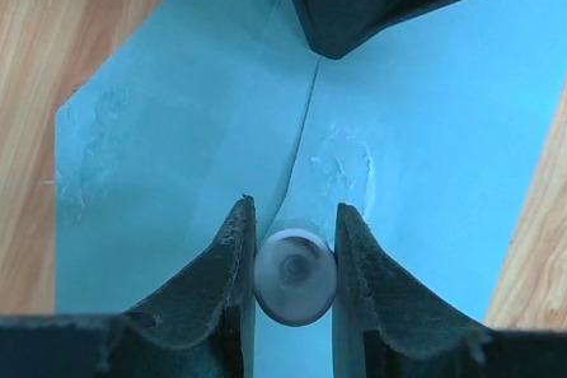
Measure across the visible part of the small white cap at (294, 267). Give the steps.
Physical size ~ 2.1 cm
Endpoints: (294, 228), (294, 326)
Size in the image = 326 - 228 = 98 px
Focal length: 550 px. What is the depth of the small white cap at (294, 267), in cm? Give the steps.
Distance = focal length * physical size / size in the image = 550 * 2.1 / 98 = 11.8 cm
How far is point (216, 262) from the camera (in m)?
0.101
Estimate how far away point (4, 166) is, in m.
0.201
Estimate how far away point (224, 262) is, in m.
0.101
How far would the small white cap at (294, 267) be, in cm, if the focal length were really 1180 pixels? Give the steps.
Distance = focal length * physical size / size in the image = 1180 * 2.1 / 98 = 25.3 cm
